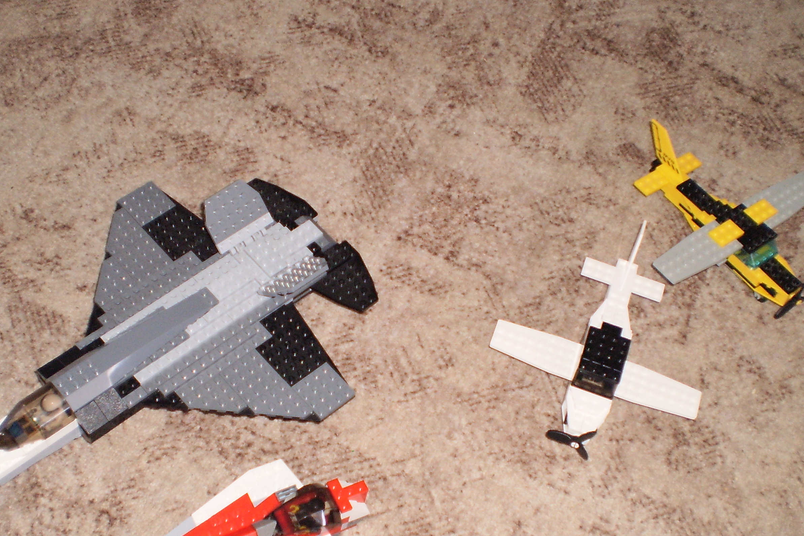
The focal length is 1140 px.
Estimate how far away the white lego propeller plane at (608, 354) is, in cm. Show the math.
Opposite edges: (632, 247), (694, 417)
True size: about 13.7 cm
Apparent size = sqrt((694 - 632)^2 + (417 - 247)^2) = 181 px
Distance = focal length * true size / apparent size = 1140 * 13.7 / 181 = 86.3 cm
